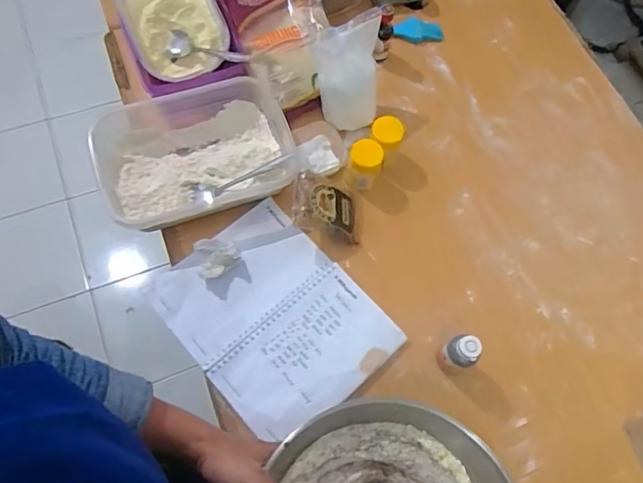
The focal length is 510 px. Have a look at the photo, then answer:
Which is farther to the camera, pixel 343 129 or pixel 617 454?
pixel 343 129

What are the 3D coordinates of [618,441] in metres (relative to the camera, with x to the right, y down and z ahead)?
(0.345, 0.232, 0.595)

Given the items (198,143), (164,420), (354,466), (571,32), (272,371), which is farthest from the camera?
(571,32)

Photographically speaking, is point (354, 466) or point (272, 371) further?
point (272, 371)

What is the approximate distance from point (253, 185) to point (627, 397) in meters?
0.527

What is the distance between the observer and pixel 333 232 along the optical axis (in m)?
0.672

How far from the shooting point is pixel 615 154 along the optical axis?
0.762 meters

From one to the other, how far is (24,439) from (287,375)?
35.6cm

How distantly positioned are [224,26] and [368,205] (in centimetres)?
34.6

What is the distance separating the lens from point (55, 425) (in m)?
0.302

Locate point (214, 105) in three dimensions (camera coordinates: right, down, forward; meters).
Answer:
(-0.151, -0.191, 0.721)

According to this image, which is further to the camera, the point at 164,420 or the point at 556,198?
the point at 556,198

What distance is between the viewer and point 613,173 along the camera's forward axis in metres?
0.751

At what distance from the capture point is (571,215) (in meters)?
0.720

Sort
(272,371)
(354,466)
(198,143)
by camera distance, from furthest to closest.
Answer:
1. (198,143)
2. (272,371)
3. (354,466)

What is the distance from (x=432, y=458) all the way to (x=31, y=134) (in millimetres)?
1483

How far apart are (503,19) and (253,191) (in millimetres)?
533

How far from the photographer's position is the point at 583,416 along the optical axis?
0.605m

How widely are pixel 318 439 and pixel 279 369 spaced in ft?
0.343

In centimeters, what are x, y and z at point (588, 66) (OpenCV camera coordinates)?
(42.8, -28.0, 82.0)

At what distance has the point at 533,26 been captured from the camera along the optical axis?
851mm

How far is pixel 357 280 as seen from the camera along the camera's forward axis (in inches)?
26.13

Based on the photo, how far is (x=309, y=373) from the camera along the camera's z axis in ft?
1.994
